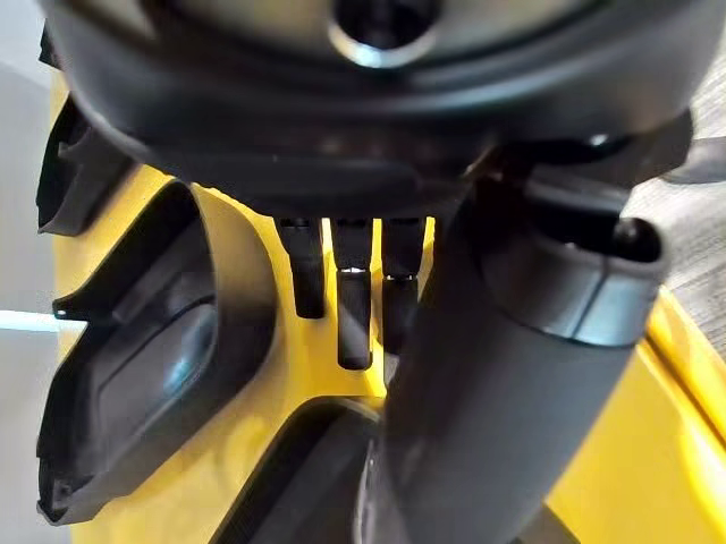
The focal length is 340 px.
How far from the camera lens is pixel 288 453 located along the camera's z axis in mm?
151

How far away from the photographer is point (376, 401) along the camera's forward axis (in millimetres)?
139

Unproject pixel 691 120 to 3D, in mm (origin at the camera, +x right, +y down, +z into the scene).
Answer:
(51, -27, 55)

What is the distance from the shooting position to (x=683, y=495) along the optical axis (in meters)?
0.10

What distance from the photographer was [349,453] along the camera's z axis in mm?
142

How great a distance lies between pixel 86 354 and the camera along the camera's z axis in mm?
321

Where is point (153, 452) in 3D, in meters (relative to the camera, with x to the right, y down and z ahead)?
(-0.136, 0.102, 0.209)

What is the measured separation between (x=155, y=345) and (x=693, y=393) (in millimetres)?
320

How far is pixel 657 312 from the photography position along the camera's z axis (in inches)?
4.28

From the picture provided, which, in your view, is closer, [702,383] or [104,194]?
[702,383]

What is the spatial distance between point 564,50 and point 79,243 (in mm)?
597

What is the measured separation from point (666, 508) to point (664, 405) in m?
0.03

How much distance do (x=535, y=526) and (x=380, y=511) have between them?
65 mm

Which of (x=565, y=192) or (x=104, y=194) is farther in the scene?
(x=104, y=194)

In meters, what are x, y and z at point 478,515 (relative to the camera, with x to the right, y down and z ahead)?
(0.020, 0.046, 0.069)

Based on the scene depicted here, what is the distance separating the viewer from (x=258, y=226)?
19.1cm

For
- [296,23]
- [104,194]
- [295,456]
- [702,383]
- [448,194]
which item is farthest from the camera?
[104,194]

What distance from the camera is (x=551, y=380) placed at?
2.22 inches

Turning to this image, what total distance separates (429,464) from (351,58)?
0.07m

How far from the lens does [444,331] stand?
0.217 ft

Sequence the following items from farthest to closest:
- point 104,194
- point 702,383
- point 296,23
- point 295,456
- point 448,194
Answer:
point 104,194 > point 295,456 > point 702,383 > point 448,194 > point 296,23

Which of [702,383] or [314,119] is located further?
[702,383]
